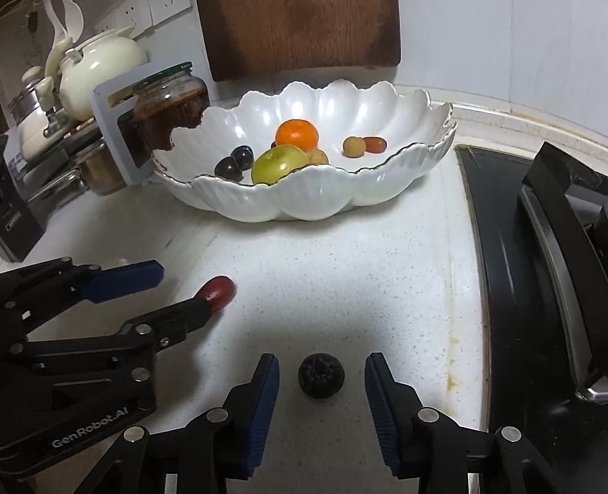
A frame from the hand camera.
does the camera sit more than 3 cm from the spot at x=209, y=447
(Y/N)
Y
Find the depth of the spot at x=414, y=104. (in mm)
about 279 mm
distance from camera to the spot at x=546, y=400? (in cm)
about 9.2 cm
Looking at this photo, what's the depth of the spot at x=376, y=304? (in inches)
about 6.4 in
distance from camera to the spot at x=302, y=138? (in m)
about 0.282 m
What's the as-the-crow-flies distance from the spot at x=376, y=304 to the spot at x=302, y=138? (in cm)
about 19.3 cm
